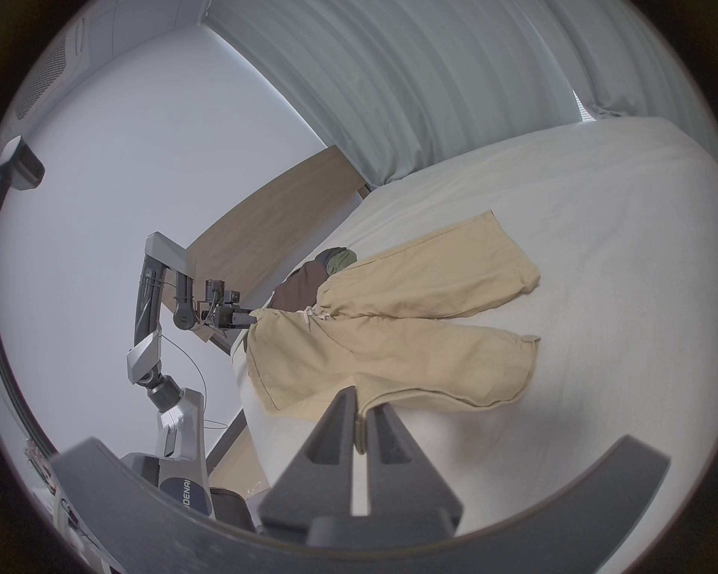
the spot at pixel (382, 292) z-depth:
13.1 in
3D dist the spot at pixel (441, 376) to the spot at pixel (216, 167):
54.5 in
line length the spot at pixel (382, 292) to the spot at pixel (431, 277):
3.5 in
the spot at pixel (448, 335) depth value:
8.2 in
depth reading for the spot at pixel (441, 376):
7.1 in
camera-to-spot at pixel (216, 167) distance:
34.0 in
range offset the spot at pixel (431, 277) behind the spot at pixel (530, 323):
5.6 in
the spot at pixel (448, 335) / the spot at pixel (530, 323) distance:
4.0 in
